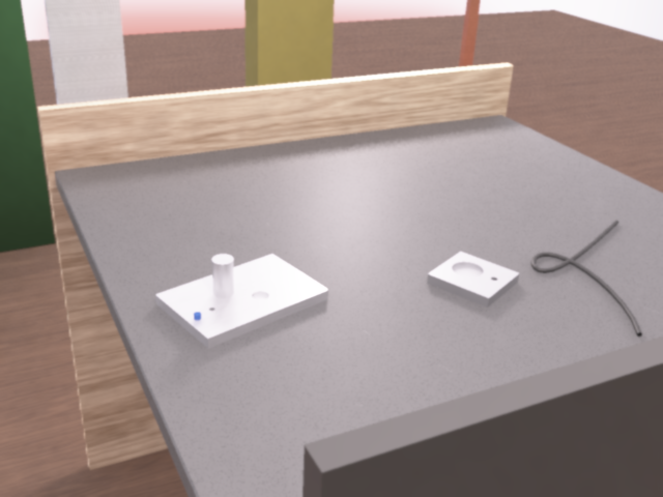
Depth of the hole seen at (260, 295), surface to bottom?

about 0.004 meters

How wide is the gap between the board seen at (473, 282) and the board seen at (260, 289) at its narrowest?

about 0.141 meters

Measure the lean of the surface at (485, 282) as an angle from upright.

about 89 deg

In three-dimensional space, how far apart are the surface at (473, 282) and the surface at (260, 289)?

about 0.278 meters

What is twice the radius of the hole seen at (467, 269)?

about 0.043 meters

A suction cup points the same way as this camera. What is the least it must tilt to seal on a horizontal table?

about 62 deg

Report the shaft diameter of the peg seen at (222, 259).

about 0.026 meters

